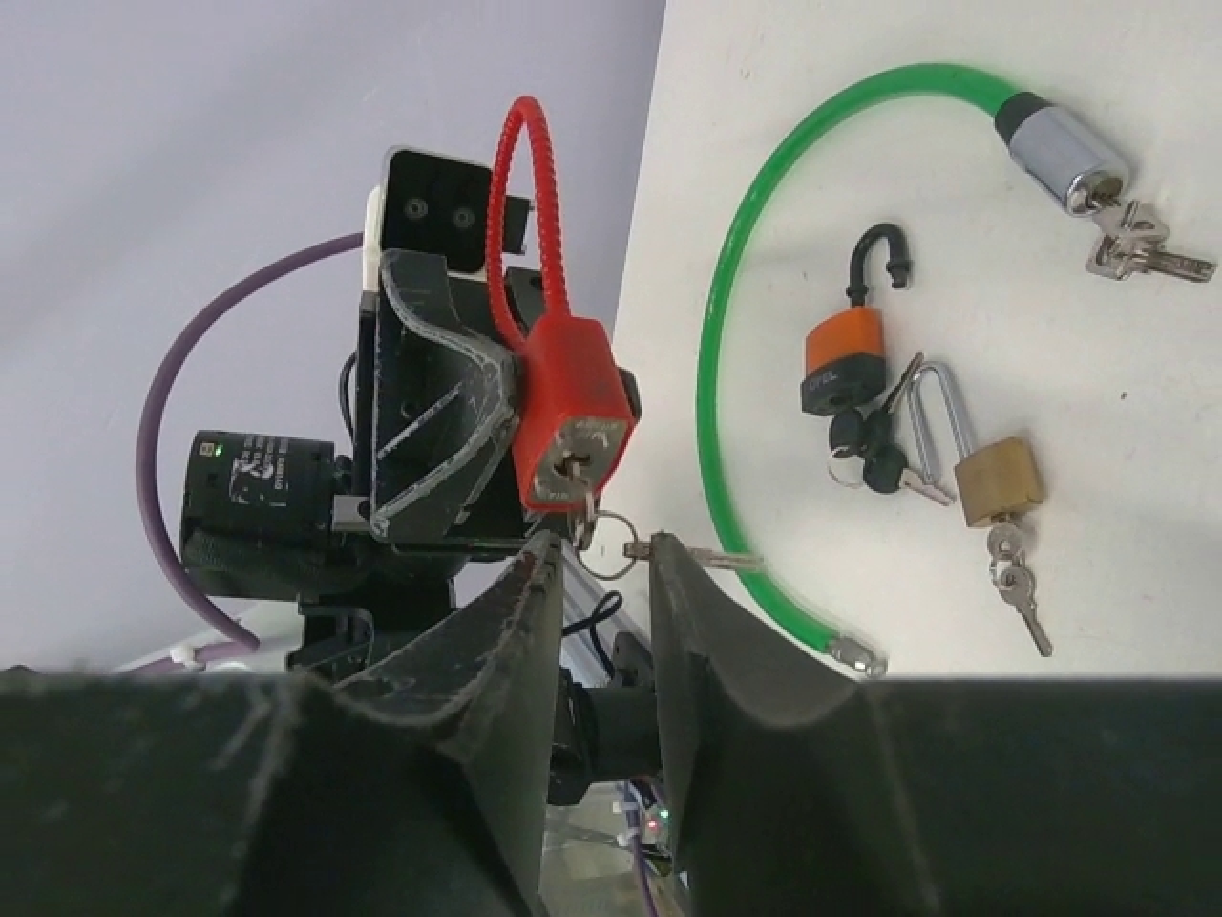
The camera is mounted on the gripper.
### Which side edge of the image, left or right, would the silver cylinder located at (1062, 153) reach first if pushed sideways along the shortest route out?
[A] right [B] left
[A]

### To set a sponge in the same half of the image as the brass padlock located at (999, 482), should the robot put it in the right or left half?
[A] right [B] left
[A]

